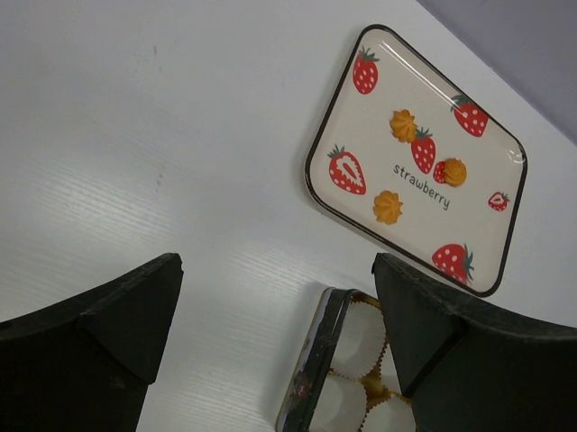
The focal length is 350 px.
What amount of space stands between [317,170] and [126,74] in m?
0.219

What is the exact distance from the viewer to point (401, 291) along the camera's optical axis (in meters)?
0.117

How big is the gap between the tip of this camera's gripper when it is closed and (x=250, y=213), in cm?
23.0

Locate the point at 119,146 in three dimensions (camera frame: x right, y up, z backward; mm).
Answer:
(-160, 70, -327)

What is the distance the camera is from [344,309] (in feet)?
1.191

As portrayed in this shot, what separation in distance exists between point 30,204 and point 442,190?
0.478 m

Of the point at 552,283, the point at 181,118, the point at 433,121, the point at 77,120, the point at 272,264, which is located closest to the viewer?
the point at 77,120

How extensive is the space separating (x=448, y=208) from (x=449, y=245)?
5.2cm

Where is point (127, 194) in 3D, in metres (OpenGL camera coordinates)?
(-0.152, 0.024, -0.326)

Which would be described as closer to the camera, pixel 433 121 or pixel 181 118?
pixel 181 118

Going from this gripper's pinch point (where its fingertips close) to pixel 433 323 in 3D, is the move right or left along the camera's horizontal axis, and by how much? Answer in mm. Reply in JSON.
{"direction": "right", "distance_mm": 43}

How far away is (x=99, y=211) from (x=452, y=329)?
0.317 meters

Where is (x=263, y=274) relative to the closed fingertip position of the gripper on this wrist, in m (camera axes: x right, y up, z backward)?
(-0.023, -0.041, -0.227)

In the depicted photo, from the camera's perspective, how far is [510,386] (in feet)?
0.199

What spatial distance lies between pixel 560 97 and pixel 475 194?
0.827ft

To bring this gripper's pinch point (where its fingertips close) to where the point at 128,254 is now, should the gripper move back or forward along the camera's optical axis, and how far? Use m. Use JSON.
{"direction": "forward", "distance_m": 0.174}

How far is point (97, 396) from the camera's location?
86 mm

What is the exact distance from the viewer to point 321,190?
0.411 m

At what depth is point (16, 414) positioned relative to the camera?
0.212ft

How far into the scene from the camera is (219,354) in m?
0.351

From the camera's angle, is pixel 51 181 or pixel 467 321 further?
pixel 51 181

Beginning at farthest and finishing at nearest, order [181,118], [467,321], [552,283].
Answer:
[552,283], [181,118], [467,321]

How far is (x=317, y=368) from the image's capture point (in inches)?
13.89

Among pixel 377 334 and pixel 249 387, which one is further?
pixel 377 334

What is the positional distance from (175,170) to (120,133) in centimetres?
5.9

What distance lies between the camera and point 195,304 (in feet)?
1.132

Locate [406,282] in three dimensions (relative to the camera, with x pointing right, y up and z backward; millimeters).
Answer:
(37, -20, -113)
